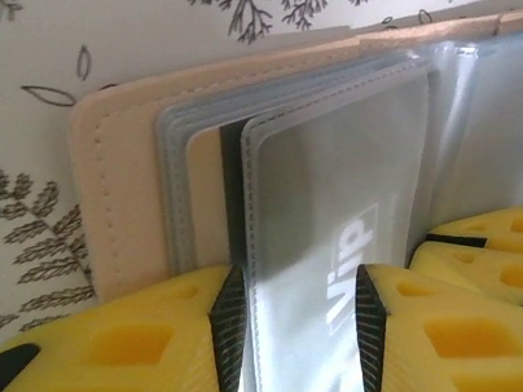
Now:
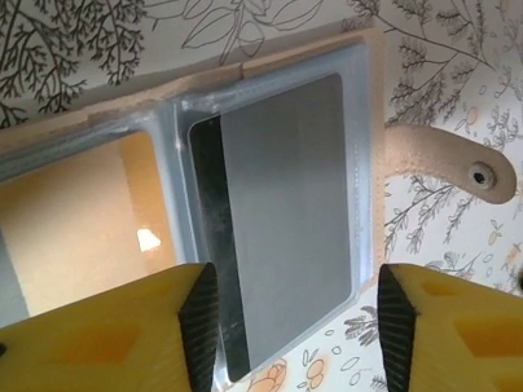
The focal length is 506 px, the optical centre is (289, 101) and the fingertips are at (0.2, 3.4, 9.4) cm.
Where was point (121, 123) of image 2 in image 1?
[386, 58]
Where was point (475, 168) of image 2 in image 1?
out of view
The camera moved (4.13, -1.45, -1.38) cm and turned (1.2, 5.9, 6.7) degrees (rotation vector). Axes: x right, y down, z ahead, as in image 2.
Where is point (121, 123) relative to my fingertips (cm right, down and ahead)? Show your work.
In image 1: (386, 58)
Lens distortion: small
With the camera's turn undone = (386, 58) rotated by (-1.2, -5.9, -6.7) degrees = (328, 61)
Disparity in x = 328 - 121 = 207 px
Pixels from centre = 328 - 289 = 39 px
Depth = (focal length · move right - pixels from centre · move ahead) / disparity = (506 · 4.13 - 39 · (-1.38)) / 207 = (2089.78 - (-53.82)) / 207 = 2143.6 / 207 = 10.4 cm
Right of the camera = (x - centre x) · depth / focal length = (121 - 289) · 10.4 / 506 = -3.5 cm
Down from the camera = (y - centre y) · depth / focal length = (123 - 101) · 10.4 / 506 = 0.5 cm
From the fingertips = (right, down, depth) - fingertips = (-3.5, 0.5, 10.4) - (0.2, 3.4, 9.4) = (-3.7, -2.9, 1.0) cm
Between the fingers? no
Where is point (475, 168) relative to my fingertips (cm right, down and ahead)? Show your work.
In image 1: out of view, so can't triangulate
Estimated depth ≈ 17.0 cm
Right of the camera = (x - centre x) · depth / focal length = (475 - 289) · 17.0 / 506 = 6.2 cm
Down from the camera = (y - centre y) · depth / focal length = (168 - 101) · 17.0 / 506 = 2.3 cm
From the fingertips = (right, down, depth) - fingertips = (6.2, 2.3, 17.0) - (0.2, 3.4, 9.4) = (6.0, -1.1, 7.6) cm
Between the fingers? no
